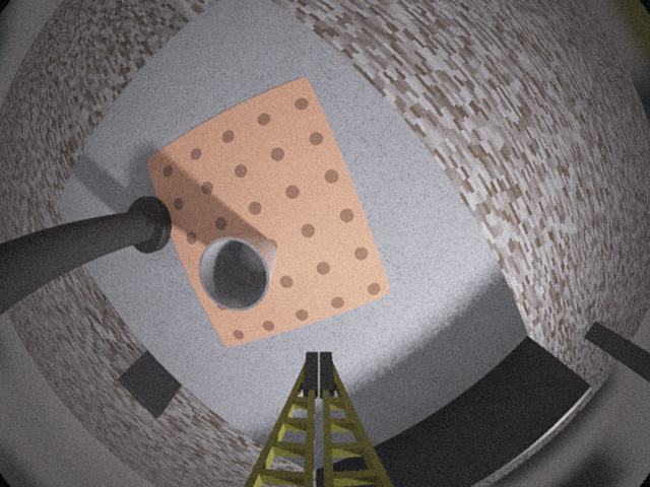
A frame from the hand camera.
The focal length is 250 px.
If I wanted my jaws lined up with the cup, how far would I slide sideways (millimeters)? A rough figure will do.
Just about 109 mm left.

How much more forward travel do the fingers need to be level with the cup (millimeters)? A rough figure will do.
172 mm.

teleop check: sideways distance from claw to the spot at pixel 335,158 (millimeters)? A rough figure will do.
It's 21 mm right.

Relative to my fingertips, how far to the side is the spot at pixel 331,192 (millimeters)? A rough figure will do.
About 16 mm right.

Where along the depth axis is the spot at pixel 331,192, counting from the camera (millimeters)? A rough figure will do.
It's 323 mm away.

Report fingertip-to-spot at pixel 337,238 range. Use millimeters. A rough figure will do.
Something like 202 mm.

